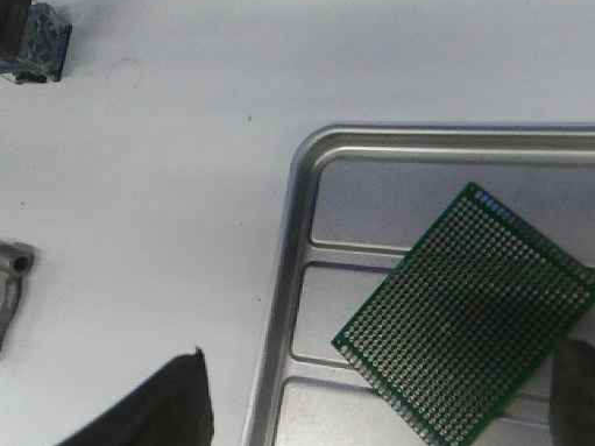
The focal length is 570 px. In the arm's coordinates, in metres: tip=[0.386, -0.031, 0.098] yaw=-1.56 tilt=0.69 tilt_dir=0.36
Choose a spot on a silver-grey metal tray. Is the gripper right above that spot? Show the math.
Silver-grey metal tray: pixel (281, 353)
Going straight down, the gripper lands at: (455, 393)
Offset right in the image ≈ -0.066 m
Offset up in the image ≈ 0.017 m
Image right, in the arm's axes = (cos(yaw), sin(yaw)) = (cos(-1.56), sin(-1.56)) = (0.011, -1.000)
Image up, in the arm's axes = (-sin(yaw), cos(yaw)) = (1.000, 0.011)
Move = offset right × image right + offset up × image up = -0.066 × (0.011, -1.000) + 0.017 × (1.000, 0.011) = (0.016, 0.066) m
Target = tip + move = (0.386, -0.031) + (0.016, 0.066) = (0.402, 0.035) m
Length of the move = √(0.016² + 0.066²) = 0.068 m
Lined up (within 0.02 m)? 0.068 ≥ 0.02, so no
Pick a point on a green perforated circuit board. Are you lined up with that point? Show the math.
Green perforated circuit board: pixel (472, 317)
Going straight down, the gripper lands at: (455, 393)
Offset right in the image ≈ 0.008 m
Offset up in the image ≈ 0.026 m
Image right, in the arm's axes = (cos(yaw), sin(yaw)) = (cos(-1.56), sin(-1.56)) = (0.011, -1.000)
Image up, in the arm's axes = (-sin(yaw), cos(yaw)) = (1.000, 0.011)
Move = offset right × image right + offset up × image up = 0.008 × (0.011, -1.000) + 0.026 × (1.000, 0.011) = (0.026, -0.008) m
Target = tip + move = (0.386, -0.031) + (0.026, -0.008) = (0.412, -0.039) m
Length of the move = √(0.026² + (-0.008)²) = 0.027 m
Lined up (within 0.02 m)? 0.027 ≥ 0.02, so no
